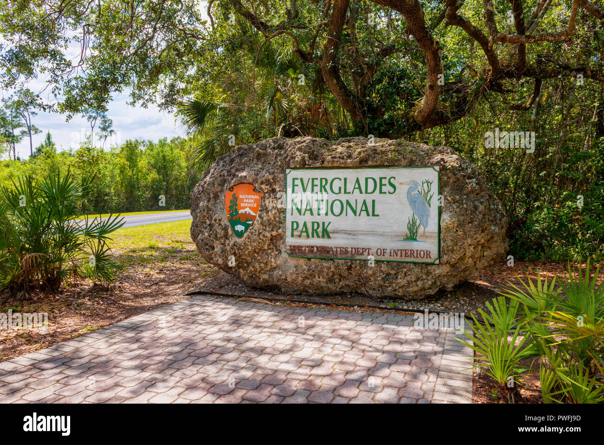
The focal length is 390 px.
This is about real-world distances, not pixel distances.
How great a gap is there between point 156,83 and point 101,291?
6043mm

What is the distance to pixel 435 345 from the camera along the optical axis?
4363 millimetres

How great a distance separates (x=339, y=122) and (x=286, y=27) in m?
2.87

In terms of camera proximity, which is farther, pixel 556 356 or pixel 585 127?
pixel 585 127

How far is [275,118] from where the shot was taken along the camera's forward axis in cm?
977

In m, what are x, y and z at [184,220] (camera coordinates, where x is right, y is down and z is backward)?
(-6.71, -0.11, -21.95)

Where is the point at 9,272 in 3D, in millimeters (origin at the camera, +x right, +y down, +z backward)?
(-4398, 748, -5797)

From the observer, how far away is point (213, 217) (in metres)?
6.80

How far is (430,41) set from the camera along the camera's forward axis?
6.59 metres

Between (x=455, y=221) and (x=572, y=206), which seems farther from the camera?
(x=572, y=206)

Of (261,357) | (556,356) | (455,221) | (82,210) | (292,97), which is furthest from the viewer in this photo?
(292,97)

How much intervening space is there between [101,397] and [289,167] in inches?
167

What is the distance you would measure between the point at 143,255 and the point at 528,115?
1025 centimetres

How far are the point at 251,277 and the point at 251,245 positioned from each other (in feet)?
1.90

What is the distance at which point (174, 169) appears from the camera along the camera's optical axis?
37.4m

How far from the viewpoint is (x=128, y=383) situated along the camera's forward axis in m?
3.40

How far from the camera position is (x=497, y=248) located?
18.7ft

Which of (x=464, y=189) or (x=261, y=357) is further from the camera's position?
(x=464, y=189)

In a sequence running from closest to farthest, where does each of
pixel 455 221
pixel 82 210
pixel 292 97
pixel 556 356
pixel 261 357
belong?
1. pixel 556 356
2. pixel 261 357
3. pixel 455 221
4. pixel 82 210
5. pixel 292 97

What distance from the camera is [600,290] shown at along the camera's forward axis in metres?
2.98

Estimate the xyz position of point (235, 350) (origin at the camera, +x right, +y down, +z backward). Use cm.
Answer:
(-72, 139, -419)

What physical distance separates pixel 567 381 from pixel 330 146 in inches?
182

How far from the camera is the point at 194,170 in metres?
10.6
